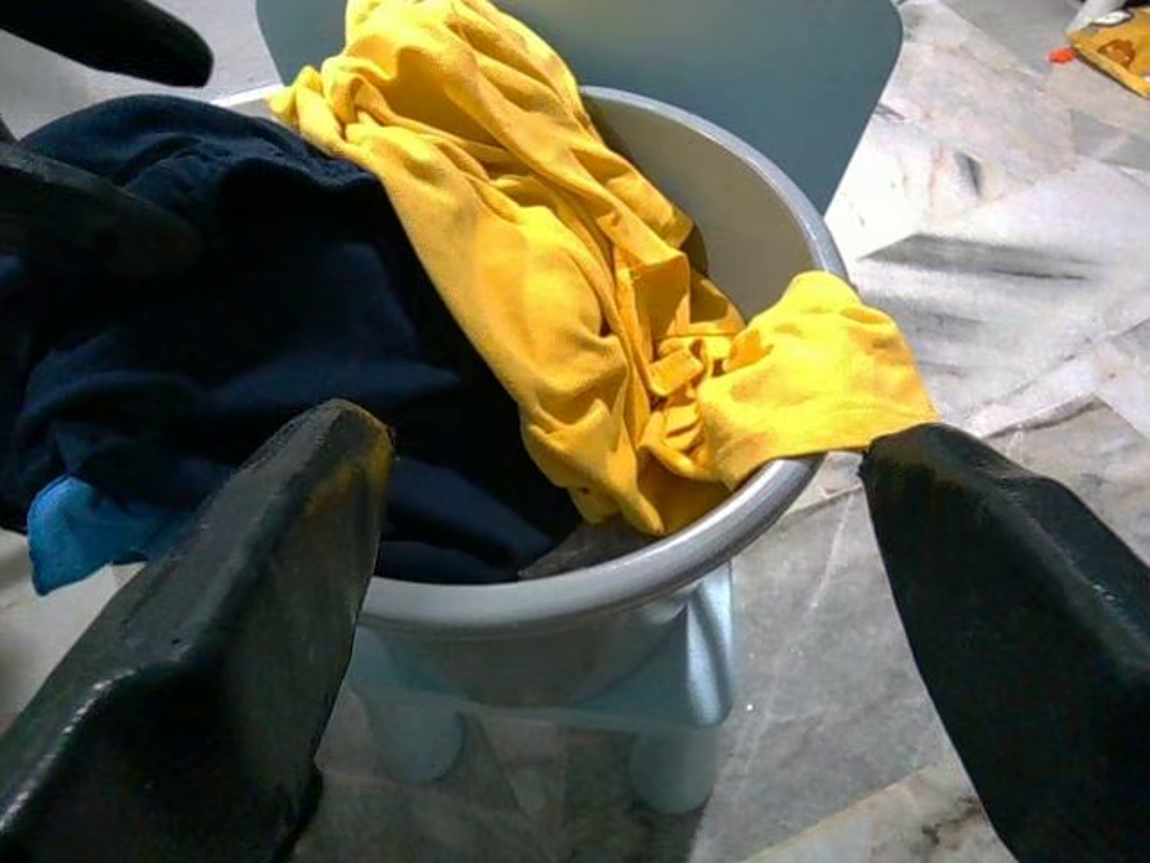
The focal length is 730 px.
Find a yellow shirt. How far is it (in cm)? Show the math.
Pixel: (539, 234)
Opposite edges: (322, 67), (782, 456)
Size in pixels = sqrt((782 - 322)^2 + (456 - 67)^2) = 602 px
Physical size: about 25.5 cm
Depth = focal length * physical size / size in pixels = 730 * 25.5 / 602 = 30.9 cm
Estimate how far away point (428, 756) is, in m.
0.70
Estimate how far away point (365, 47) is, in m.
0.32
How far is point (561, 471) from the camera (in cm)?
29.7
